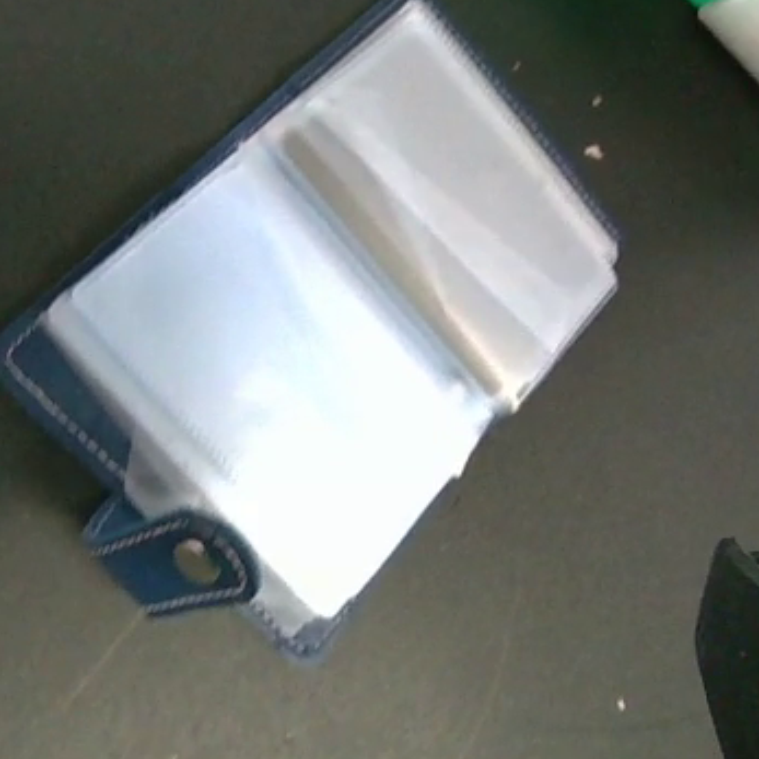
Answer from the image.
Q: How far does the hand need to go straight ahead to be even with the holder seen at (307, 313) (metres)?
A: 0.113
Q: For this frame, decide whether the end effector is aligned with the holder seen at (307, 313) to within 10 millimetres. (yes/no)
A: No
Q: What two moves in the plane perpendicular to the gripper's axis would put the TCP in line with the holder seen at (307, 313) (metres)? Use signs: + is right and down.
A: [-0.008, 0.022]
